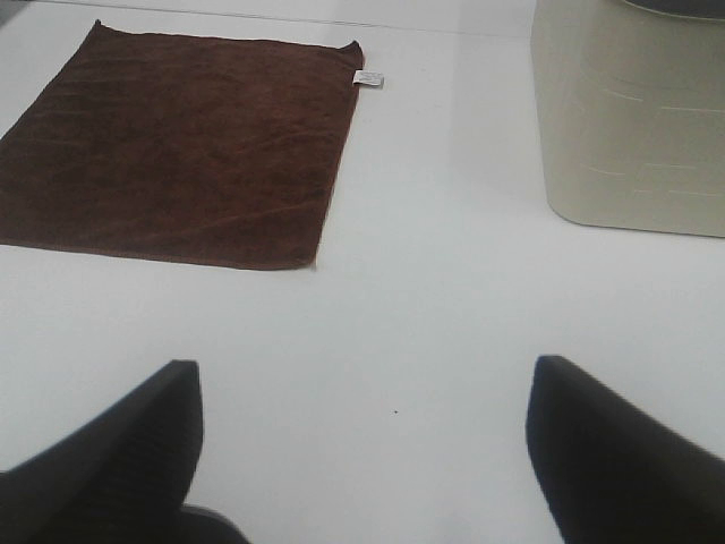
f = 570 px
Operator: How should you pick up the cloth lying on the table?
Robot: Pinch a corner and lift gently
Operator: The surface at x=169, y=428 is how far from the camera?
Robot: ~3.9 in
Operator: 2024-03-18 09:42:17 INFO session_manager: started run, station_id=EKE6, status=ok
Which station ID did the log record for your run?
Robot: EKE6
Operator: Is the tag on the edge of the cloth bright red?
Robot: No, the tag on the cloth is white.
Operator: How far into the scene is the bin located at x=634, y=125, counting from the camera?
Robot: ~14.6 in
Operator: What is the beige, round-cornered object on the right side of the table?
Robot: A bin or similar container
